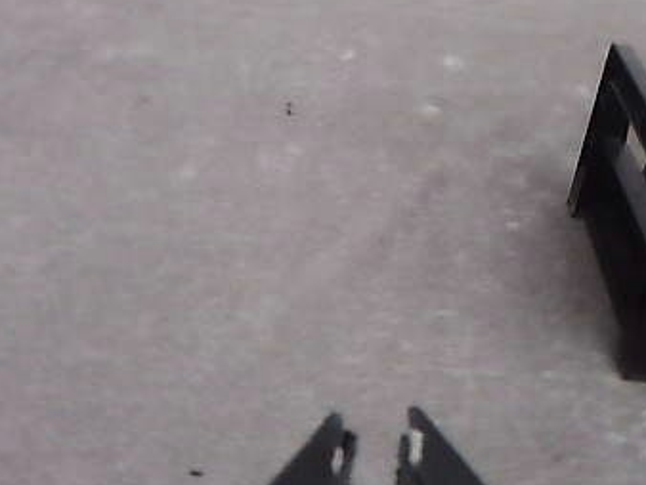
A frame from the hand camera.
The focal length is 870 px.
Query: How far is point [417, 344] to point [48, 331] (cm)?
Result: 13.0 centimetres
Query: How distant is point [560, 346] from point [197, 224] (cm)?
Result: 15.9 centimetres
Query: Could you estimate how far point [478, 379] is from the camera (cm)?
Result: 30.2 centimetres
